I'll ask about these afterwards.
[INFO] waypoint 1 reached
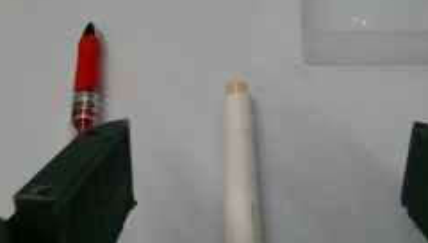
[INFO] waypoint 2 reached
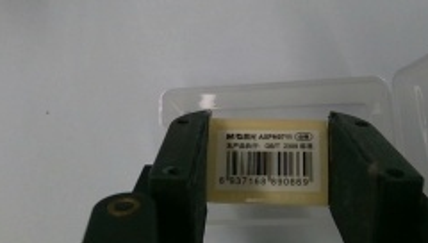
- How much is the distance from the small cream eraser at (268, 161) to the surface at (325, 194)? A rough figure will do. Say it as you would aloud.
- Fourteen millimetres.
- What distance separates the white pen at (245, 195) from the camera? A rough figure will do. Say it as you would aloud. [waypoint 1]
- One hundred forty-three millimetres.
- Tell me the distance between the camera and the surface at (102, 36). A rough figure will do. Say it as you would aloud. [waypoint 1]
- Two hundred twenty-one millimetres.
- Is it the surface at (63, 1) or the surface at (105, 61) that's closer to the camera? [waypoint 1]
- The surface at (105, 61).
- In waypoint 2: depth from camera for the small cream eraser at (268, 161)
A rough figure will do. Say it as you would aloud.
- Eighty-four millimetres.
